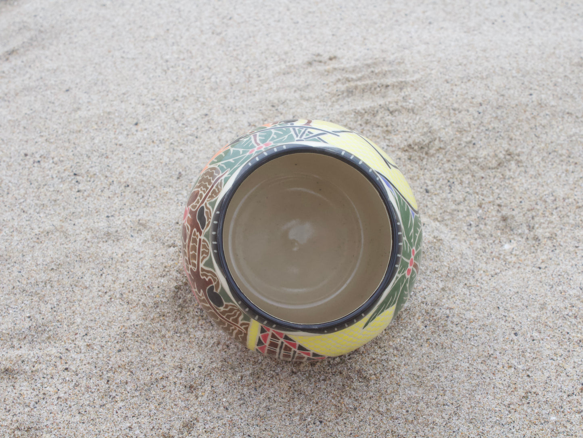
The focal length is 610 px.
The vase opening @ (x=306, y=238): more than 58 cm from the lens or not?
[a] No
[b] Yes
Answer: [a] No
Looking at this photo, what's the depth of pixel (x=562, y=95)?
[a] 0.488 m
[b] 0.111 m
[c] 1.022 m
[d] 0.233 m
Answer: [a] 0.488 m
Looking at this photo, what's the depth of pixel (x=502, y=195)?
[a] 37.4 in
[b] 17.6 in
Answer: [b] 17.6 in
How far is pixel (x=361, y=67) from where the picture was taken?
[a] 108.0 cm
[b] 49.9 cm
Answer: [b] 49.9 cm
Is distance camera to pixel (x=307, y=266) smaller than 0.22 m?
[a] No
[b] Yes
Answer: [a] No
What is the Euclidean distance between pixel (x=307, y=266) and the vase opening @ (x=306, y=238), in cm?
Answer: 2.0 cm.
